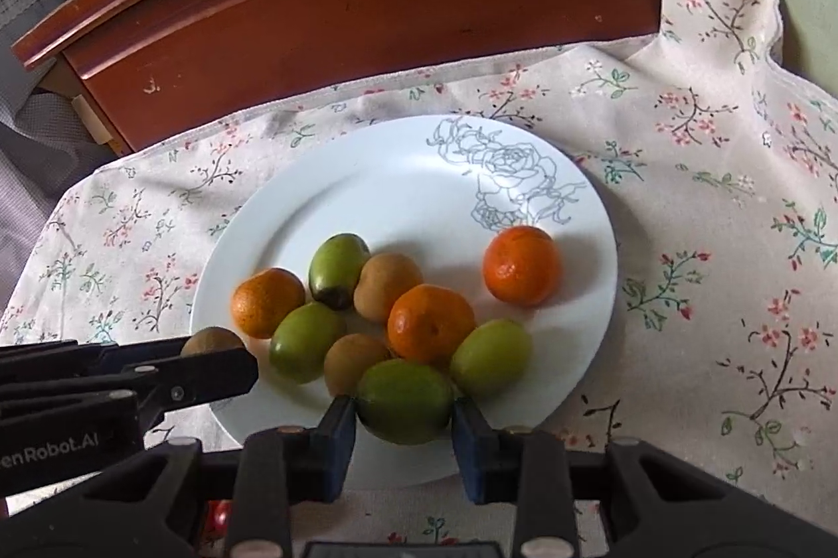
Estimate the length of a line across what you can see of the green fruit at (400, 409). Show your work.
True size ≈ 2.5 cm
Edges: (392, 444), (412, 361)
Size in pixels = sqrt((412 - 392)^2 + (444 - 361)^2) = 85 px
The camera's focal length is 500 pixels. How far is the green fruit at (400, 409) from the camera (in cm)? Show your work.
Depth = focal length * true size / size in pixels = 500 * 2.5 / 85 = 14.7 cm
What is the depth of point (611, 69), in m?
0.261
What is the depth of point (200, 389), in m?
0.150
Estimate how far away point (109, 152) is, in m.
0.530
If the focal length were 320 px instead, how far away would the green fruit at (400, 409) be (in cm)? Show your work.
Depth = focal length * true size / size in pixels = 320 * 2.5 / 85 = 9.4 cm
